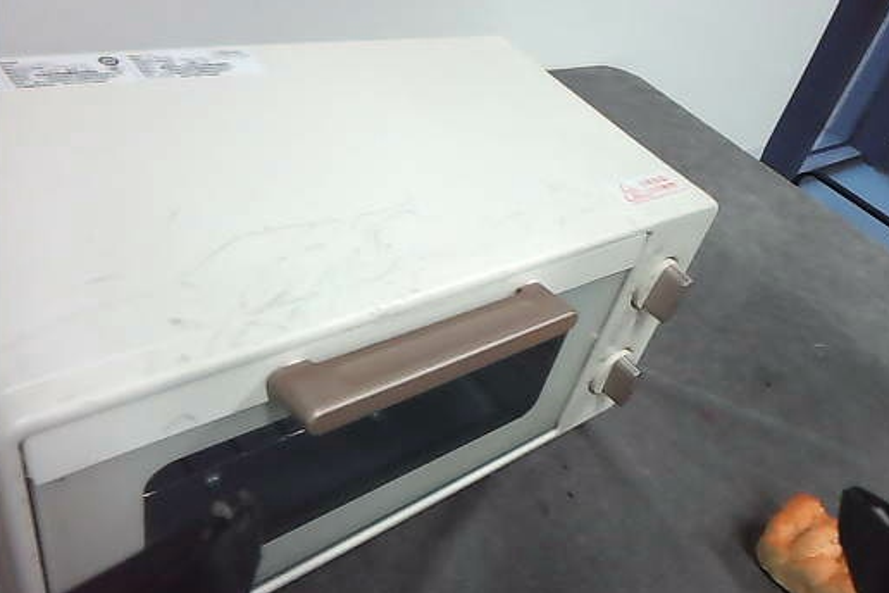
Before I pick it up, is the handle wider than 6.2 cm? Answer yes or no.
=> no
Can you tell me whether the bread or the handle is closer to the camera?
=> the handle
